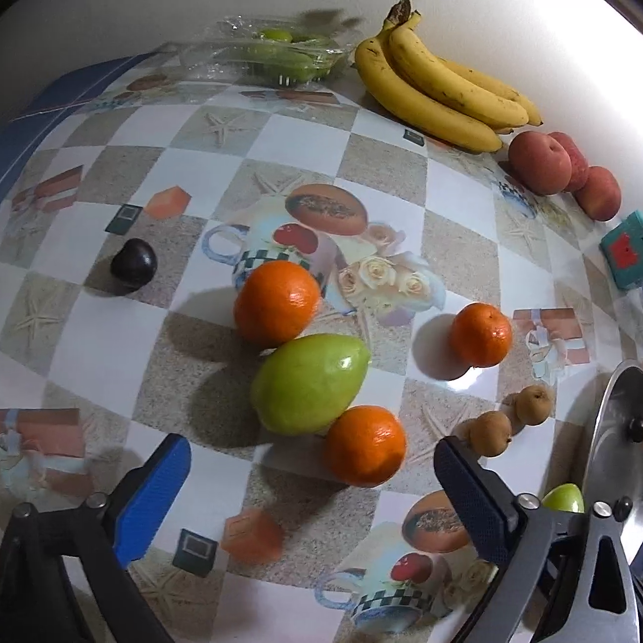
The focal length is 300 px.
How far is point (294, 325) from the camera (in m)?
0.13
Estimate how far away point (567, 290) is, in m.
0.20
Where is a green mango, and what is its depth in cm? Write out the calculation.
Pixel: (314, 376)
Edges: (259, 418), (362, 341)
Size in the image = sqrt((362 - 259)**2 + (418 - 341)**2) = 129 px
True size ~ 5.3 cm
Depth = focal length * true size / size in the image = 300 * 5.3 / 129 = 12.3 cm
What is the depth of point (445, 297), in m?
0.17
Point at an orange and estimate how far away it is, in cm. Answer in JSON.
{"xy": [367, 440], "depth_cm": 11.6}
